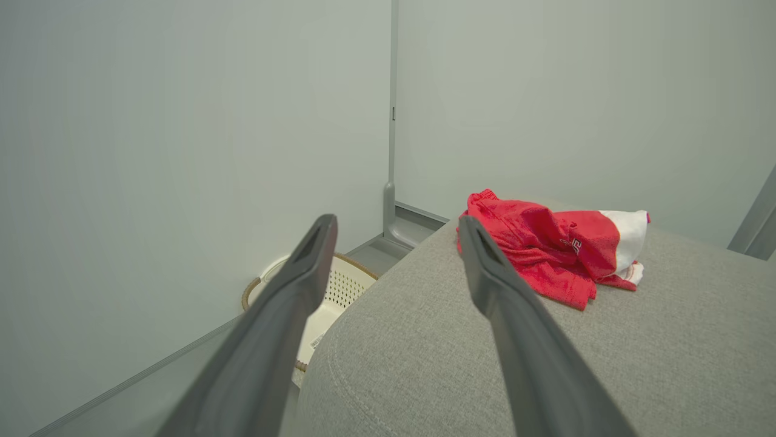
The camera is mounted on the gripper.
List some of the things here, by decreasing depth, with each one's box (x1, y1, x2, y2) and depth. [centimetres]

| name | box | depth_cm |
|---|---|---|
| white laundry basket | [242, 253, 378, 372] | 69.9 |
| red and white shirt | [463, 189, 650, 310] | 33.0 |

